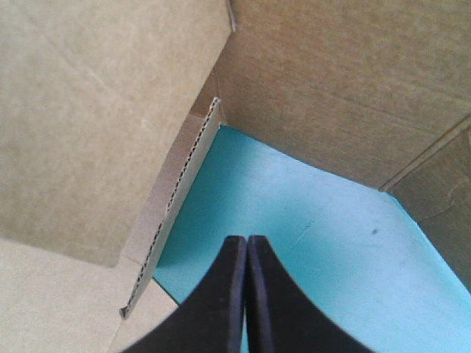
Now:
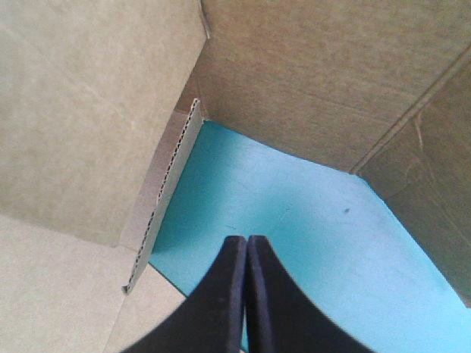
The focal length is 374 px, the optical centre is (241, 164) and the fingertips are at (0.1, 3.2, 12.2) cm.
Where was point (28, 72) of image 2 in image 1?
[15, 46]
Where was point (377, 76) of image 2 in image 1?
[429, 79]
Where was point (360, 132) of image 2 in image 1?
[399, 144]
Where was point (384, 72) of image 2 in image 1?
[439, 74]
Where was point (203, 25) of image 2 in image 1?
[229, 15]
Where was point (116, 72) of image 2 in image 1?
[127, 58]
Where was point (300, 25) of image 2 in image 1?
[344, 15]
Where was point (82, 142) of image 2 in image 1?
[79, 138]
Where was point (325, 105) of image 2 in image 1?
[362, 112]
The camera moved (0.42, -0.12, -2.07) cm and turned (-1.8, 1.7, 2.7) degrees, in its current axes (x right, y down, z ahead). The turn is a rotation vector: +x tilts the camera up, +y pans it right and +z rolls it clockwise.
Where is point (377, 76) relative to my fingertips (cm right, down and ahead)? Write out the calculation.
Match in image 1: (429, 79)
Lens distortion: small
Corrected for the turn = (429, 79) rotated by (1.8, -1.7, -2.7) degrees = (412, 59)
Shift in x = 412 - 377 = 35 px
Pixels from centre = 412 - 241 = 171 px
Depth = (focal length * move right - pixels from centre * move ahead) / shift = (374 * 0.42 - 171 * (-2.07)) / 35 = (157.08 - (-353.97)) / 35 = 511.05 / 35 = 14.6 cm
Right of the camera = (x - centre x) * depth / focal length = (377 - 241) * 14.6 / 374 = 5.3 cm
Down from the camera = (y - centre y) * depth / focal length = (76 - 164) * 14.6 / 374 = -3.4 cm
From the fingertips = (right, down, depth) - fingertips = (5.3, -3.4, 14.6) - (0.1, 3.2, 12.2) = (5.2, -6.6, 2.4) cm
Between the fingers? no
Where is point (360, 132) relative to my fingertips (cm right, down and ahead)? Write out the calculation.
Match in image 1: (399, 144)
Lens distortion: small
Corrected for the turn = (399, 144) rotated by (1.8, -1.7, -2.7) degrees = (385, 125)
Shift in x = 385 - 360 = 25 px
Pixels from centre = 385 - 241 = 144 px
Depth = (focal length * move right - pixels from centre * move ahead) / shift = (374 * 0.42 - 144 * (-2.07)) / 25 = (157.08 - (-298.08)) / 25 = 455.16 / 25 = 18.2 cm
Right of the camera = (x - centre x) * depth / focal length = (360 - 241) * 18.2 / 374 = 5.8 cm
Down from the camera = (y - centre y) * depth / focal length = (132 - 164) * 18.2 / 374 = -1.6 cm
From the fingertips = (right, down, depth) - fingertips = (5.8, -1.6, 18.2) - (0.1, 3.2, 12.2) = (5.7, -4.8, 6.0) cm
Between the fingers? no
